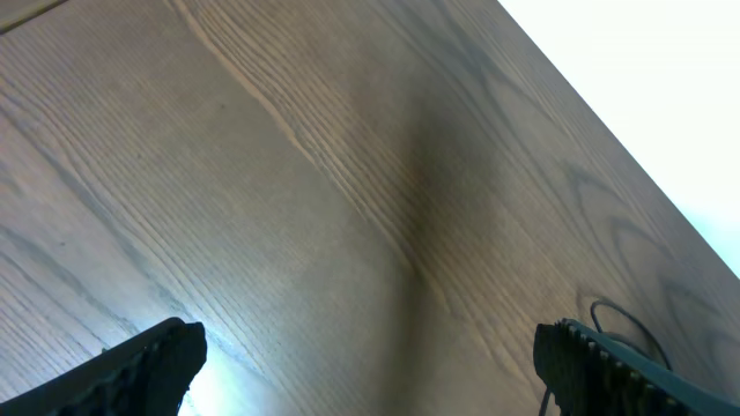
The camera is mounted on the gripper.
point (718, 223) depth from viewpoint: 50.5 centimeters
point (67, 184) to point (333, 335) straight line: 29.8 centimeters
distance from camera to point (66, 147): 36.1 centimeters
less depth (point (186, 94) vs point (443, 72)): point (186, 94)
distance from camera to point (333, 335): 39.1 centimeters
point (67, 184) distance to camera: 35.6 centimeters
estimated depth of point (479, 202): 45.8 centimeters
